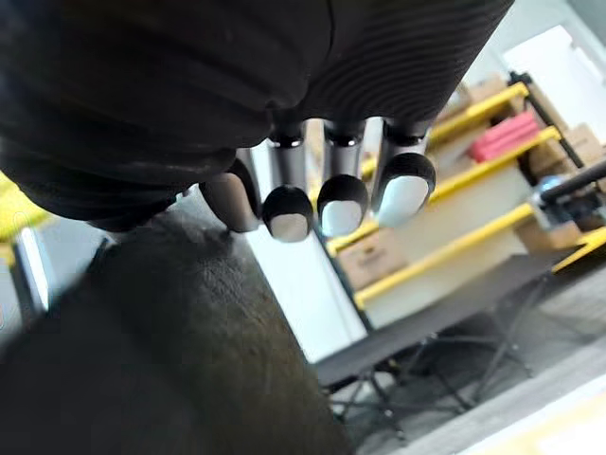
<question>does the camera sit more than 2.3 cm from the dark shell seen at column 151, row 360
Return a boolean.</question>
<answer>True</answer>
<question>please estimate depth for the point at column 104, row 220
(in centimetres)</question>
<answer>7.5</answer>
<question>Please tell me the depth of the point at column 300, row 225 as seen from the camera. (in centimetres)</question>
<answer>13.4</answer>
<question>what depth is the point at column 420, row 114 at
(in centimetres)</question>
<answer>8.8</answer>
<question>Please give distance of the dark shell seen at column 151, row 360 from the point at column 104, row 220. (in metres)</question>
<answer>0.041</answer>
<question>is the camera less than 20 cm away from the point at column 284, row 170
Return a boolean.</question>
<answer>True</answer>
